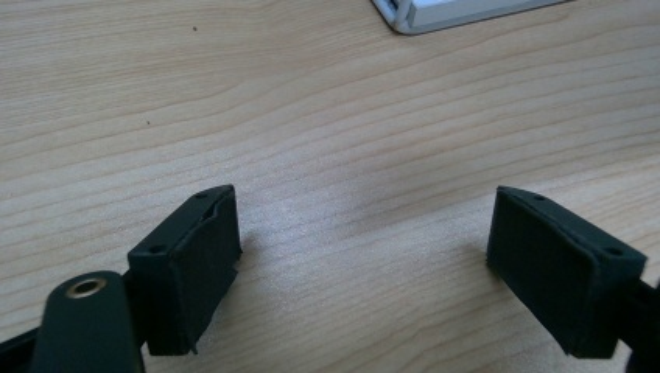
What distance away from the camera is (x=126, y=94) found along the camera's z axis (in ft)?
0.442

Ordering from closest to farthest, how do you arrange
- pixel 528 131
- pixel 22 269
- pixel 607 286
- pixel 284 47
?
pixel 607 286, pixel 22 269, pixel 528 131, pixel 284 47

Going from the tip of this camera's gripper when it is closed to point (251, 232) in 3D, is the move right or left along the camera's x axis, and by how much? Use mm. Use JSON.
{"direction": "left", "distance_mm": 34}

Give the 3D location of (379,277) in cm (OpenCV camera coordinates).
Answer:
(1.4, 2.7, 10.0)

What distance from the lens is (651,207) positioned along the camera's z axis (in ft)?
0.365

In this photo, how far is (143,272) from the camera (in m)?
0.061

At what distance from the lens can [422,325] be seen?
0.094 metres

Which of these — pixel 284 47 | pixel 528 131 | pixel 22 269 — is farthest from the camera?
pixel 284 47

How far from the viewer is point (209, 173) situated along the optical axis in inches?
4.61

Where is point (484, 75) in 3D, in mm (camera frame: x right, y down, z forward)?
(64, -47, 140)

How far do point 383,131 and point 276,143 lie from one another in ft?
0.131

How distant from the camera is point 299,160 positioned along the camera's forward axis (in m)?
0.120

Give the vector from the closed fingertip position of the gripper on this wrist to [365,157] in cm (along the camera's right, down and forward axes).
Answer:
(0.3, -1.8, 0.7)

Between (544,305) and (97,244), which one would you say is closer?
(544,305)

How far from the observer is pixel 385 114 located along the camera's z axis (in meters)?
0.130

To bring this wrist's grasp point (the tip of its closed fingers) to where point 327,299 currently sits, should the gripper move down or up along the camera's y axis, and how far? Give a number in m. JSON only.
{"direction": "down", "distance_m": 0.025}

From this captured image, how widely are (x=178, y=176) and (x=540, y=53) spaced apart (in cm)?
15.8

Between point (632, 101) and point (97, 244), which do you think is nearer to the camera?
point (97, 244)

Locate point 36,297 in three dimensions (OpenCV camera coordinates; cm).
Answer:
(-8.5, 3.2, 9.7)

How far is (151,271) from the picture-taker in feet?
0.199

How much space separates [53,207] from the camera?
11.0 centimetres

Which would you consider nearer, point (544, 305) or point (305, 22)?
point (544, 305)

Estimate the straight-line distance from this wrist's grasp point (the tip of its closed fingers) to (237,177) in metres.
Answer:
0.043

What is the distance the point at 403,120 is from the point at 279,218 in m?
0.060

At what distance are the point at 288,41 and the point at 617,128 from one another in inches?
5.36

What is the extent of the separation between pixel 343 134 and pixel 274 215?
4.0 cm
